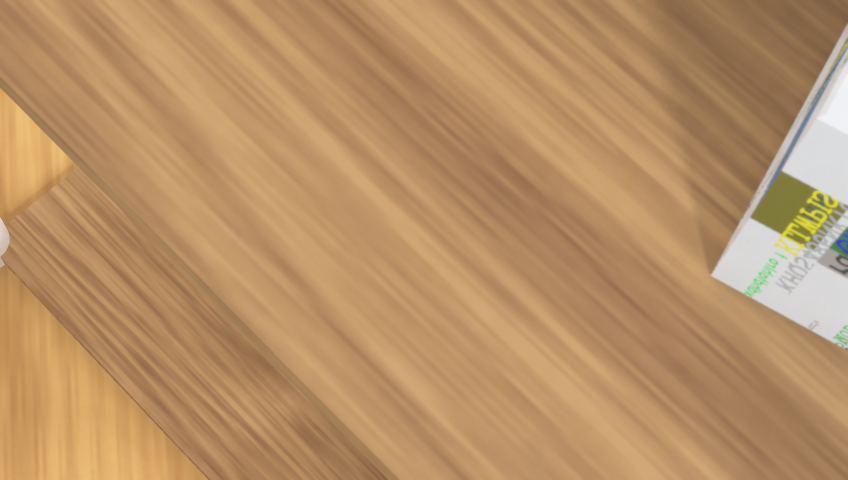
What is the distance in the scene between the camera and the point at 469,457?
0.235 metres

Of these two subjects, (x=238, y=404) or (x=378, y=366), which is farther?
(x=238, y=404)

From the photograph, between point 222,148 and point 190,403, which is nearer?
point 222,148

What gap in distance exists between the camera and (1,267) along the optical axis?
1.777ft

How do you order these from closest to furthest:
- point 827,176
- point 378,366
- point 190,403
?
point 827,176 → point 378,366 → point 190,403

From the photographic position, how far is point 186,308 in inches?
20.84

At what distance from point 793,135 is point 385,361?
8.2cm

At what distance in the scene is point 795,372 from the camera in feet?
0.801

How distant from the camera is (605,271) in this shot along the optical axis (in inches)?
9.85

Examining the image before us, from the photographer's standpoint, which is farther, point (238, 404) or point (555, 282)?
point (238, 404)

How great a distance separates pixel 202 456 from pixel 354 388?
28.3 centimetres

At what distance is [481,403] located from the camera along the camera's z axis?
239 millimetres

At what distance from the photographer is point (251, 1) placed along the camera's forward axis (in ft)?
0.883

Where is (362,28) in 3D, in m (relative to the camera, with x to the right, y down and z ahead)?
(-0.012, -0.042, 0.268)

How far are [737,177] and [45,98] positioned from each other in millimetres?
134

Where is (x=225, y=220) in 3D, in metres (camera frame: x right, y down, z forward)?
(-0.037, -0.004, 0.250)

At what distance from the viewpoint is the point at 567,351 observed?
0.244m

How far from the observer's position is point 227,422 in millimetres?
512

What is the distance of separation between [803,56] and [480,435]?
0.340 ft

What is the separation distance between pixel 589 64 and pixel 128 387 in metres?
0.302

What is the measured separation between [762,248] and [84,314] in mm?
352

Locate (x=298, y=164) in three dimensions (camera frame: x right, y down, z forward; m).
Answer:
(-0.024, -0.014, 0.256)

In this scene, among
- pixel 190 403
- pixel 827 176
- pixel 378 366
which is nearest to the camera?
pixel 827 176
